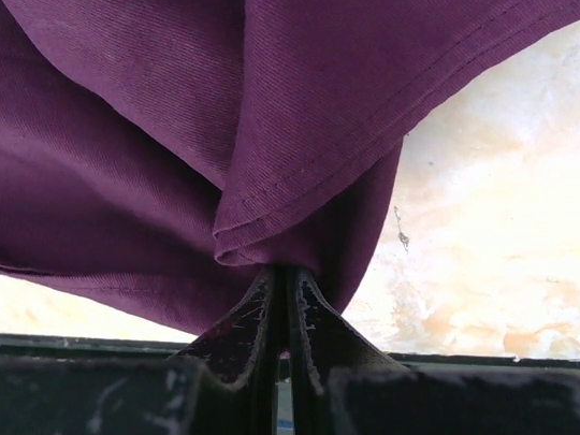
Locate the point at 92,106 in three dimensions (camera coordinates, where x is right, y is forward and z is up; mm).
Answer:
(-74, 173, 41)

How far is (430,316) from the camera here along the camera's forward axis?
218 millimetres

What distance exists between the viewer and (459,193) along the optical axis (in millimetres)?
165

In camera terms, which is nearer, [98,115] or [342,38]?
[342,38]

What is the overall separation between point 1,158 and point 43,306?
212mm

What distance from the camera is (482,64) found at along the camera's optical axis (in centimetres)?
12.5

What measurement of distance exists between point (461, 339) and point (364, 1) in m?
0.17

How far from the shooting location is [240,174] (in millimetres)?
123

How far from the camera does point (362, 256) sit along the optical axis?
0.486ft

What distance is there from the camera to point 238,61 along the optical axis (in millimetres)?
135

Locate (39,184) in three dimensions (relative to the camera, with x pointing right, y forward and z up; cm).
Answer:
(-11.1, 20.6, 1.5)

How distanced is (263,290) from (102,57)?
86 millimetres

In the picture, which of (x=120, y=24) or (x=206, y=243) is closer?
(x=120, y=24)

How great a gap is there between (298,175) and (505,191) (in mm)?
82

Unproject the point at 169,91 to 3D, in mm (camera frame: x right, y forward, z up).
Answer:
(-36, 139, 38)

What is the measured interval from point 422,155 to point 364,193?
0.03 m

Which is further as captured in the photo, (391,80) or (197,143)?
(197,143)

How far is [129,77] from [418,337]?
0.18 m

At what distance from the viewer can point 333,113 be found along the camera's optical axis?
119 millimetres

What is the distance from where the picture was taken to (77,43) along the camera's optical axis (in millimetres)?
139

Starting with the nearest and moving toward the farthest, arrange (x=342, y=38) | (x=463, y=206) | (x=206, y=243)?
(x=342, y=38)
(x=463, y=206)
(x=206, y=243)

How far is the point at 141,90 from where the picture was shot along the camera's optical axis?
14.1cm

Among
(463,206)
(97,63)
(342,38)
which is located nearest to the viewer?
(342,38)
